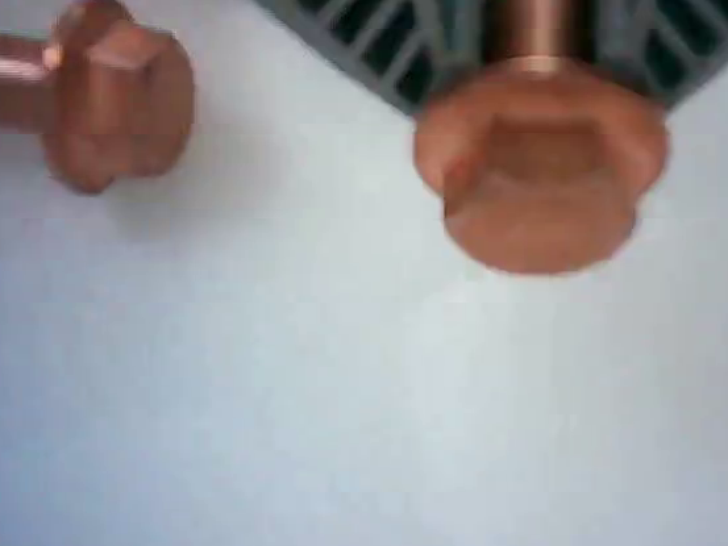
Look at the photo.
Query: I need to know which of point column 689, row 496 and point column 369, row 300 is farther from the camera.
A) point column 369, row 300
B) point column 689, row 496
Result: B) point column 689, row 496
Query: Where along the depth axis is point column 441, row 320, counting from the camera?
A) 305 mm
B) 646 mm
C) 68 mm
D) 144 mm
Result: D) 144 mm
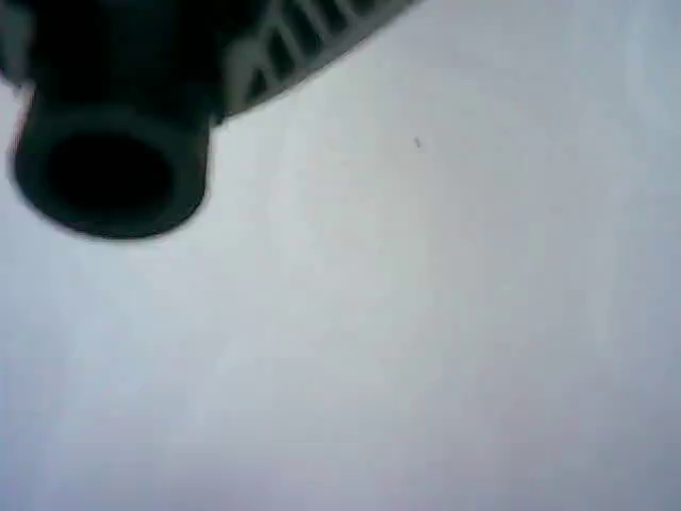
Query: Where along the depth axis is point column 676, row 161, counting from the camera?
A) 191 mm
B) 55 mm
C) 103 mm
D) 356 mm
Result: A) 191 mm
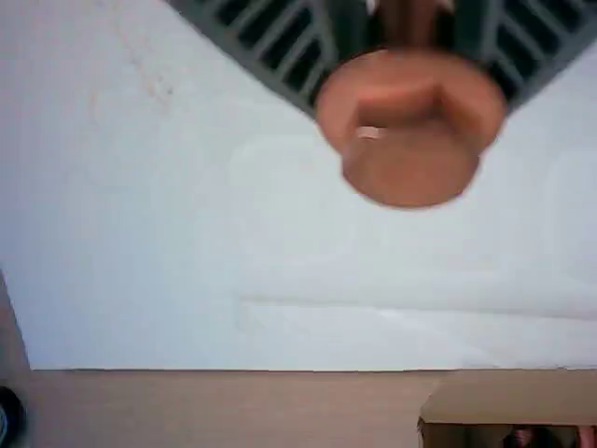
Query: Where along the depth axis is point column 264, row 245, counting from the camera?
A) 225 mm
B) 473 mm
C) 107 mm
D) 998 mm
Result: A) 225 mm
